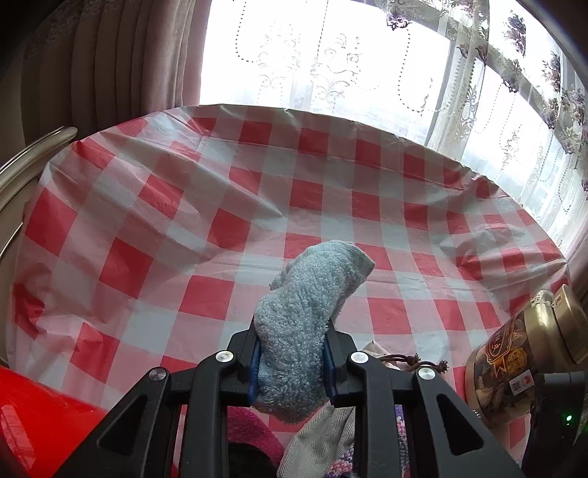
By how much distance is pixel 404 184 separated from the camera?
1.341 ft

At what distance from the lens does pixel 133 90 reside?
0.250 metres

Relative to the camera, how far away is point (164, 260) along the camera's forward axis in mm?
247

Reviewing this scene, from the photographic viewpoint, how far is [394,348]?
0.741 feet

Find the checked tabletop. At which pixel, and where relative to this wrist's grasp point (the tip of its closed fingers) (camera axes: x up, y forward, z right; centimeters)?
(206, 228), offset (6.9, 16.6, -11.5)

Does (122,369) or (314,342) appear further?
(122,369)

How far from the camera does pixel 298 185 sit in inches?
15.37

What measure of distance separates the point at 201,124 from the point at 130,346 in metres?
0.400

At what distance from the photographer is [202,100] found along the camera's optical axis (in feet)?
1.378

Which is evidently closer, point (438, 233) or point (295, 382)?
point (295, 382)

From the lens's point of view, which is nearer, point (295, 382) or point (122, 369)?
point (295, 382)

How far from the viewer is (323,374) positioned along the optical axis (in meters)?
0.082

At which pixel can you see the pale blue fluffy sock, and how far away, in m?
(308, 312), 0.092 m

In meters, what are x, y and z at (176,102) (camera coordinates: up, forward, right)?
(0.321, 0.359, -0.241)

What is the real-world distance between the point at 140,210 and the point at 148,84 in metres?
0.255

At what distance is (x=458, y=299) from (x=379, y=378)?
33.9 cm

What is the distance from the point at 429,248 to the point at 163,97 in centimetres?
58.8

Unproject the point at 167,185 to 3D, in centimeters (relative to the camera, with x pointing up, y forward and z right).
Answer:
(9.0, 26.2, -16.4)

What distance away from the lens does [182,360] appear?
186 mm
